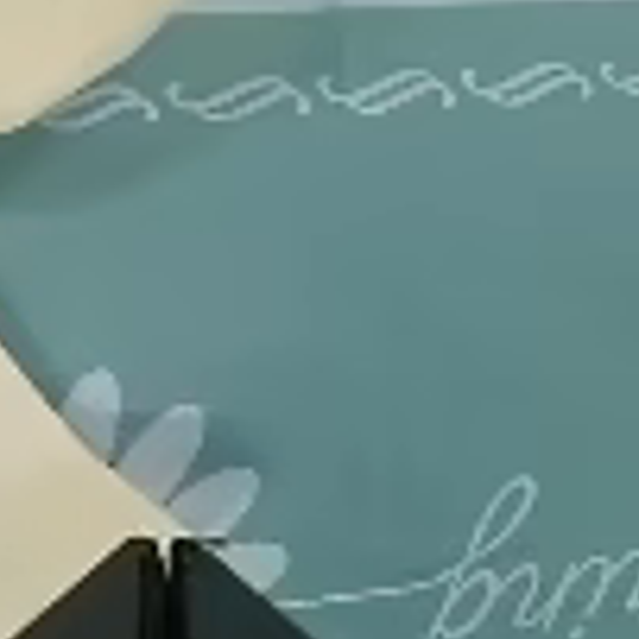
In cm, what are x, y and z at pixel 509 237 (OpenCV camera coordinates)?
(4.3, -1.9, 35.5)

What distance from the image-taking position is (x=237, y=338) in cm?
33.4

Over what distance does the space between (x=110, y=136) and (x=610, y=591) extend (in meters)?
0.162

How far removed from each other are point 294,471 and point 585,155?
100 millimetres

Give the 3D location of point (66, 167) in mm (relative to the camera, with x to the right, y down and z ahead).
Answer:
(-53, -32, 318)

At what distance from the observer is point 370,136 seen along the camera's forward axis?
34.2 cm

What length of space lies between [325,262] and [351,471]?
0.048 m

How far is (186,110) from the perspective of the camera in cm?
32.6

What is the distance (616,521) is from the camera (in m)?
0.370

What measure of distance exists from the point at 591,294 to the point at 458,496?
2.25 inches

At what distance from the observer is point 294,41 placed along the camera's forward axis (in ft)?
1.096

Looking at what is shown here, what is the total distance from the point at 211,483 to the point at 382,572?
0.047 m

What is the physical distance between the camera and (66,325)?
1.050 feet

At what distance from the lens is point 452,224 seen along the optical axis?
1.148 feet

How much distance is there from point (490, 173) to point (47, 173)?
0.102 m

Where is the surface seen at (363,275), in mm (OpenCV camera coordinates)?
(10, -10, 343)

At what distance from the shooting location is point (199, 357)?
0.331m

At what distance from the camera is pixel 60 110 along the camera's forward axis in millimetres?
317
